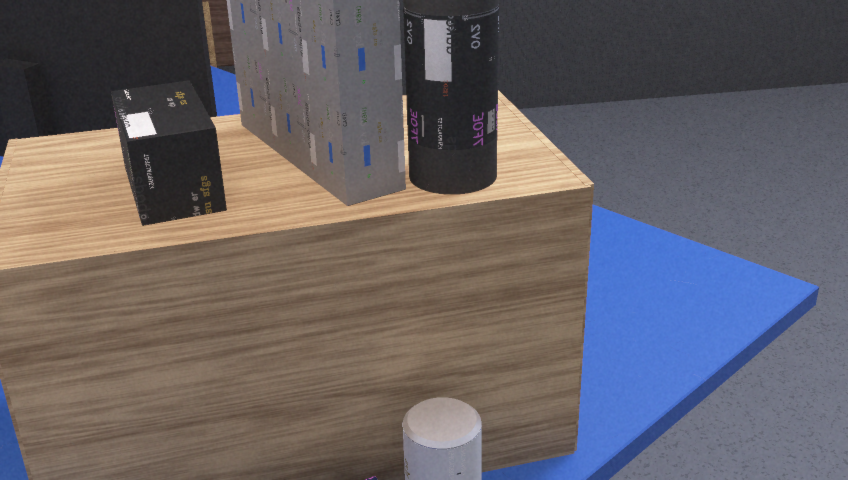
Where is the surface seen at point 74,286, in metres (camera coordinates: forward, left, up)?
(0.734, 0.264, -0.035)

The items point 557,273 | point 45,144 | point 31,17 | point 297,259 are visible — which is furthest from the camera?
point 31,17

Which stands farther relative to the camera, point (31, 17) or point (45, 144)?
point (31, 17)

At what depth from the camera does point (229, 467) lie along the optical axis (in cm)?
84.8

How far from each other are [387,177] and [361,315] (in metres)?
0.118

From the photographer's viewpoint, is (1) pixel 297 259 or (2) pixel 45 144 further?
(2) pixel 45 144

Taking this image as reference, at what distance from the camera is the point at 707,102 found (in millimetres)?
4018

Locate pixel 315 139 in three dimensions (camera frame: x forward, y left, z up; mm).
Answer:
(809, 91, 84)

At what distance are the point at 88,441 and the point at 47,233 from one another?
0.578ft

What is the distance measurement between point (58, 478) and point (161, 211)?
0.802 ft

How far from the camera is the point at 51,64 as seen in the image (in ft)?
3.852

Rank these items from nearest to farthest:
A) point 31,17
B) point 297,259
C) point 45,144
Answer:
point 297,259, point 45,144, point 31,17

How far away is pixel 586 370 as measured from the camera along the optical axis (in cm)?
107.0

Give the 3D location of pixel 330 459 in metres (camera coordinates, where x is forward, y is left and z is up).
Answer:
(0.874, 0.084, -0.198)

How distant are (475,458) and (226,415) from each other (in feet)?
0.701

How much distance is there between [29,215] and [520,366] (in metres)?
0.441

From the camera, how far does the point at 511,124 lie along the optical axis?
94.3 centimetres

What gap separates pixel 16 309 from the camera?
0.730 meters

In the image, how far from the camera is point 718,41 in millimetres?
4005

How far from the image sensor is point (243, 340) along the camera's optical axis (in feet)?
2.604

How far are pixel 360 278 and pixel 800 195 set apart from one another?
9.066 ft

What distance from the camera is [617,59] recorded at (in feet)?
13.026
